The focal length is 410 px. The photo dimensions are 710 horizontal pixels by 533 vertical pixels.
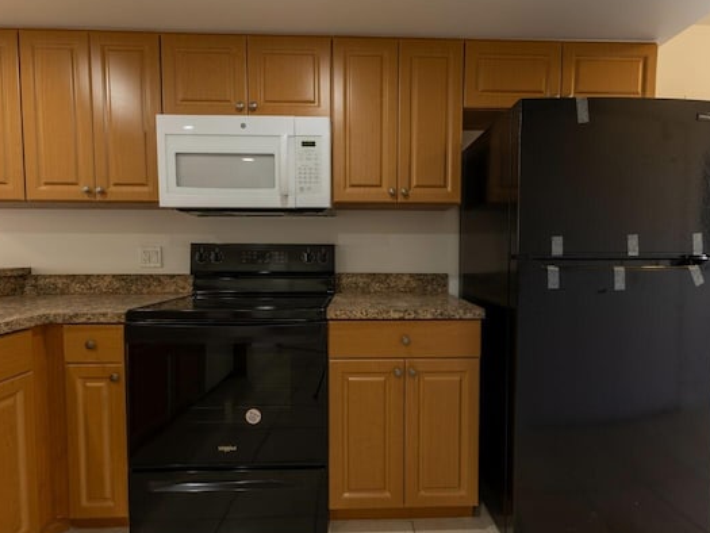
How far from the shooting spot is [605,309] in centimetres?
136

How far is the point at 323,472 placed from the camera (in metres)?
1.58

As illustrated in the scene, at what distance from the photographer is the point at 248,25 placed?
1731 mm

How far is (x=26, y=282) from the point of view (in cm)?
211

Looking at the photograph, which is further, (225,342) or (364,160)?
(364,160)

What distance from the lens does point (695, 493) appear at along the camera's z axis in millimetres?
1407

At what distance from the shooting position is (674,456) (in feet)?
4.59

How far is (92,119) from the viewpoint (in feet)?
5.94

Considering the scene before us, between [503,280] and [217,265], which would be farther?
[217,265]

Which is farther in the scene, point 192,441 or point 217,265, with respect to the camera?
point 217,265

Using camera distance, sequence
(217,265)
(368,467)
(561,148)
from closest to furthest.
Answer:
(561,148), (368,467), (217,265)

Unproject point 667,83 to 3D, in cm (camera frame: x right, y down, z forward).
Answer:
(168, -98, 211)

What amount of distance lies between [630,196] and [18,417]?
2205 millimetres

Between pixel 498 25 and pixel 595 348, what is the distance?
136cm

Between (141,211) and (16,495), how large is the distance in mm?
1289

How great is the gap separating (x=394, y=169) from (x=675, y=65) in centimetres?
169

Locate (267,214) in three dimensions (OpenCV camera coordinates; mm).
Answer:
(-442, -263, 2074)

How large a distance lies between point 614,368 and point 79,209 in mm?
2526

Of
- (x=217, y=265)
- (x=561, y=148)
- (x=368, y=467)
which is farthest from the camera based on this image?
(x=217, y=265)

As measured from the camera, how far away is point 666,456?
4.59 ft

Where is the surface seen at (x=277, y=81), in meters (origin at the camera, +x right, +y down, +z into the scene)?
(-0.33, -0.81, 1.80)

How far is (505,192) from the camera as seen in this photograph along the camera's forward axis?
146 cm

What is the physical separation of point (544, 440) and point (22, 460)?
71.3 inches
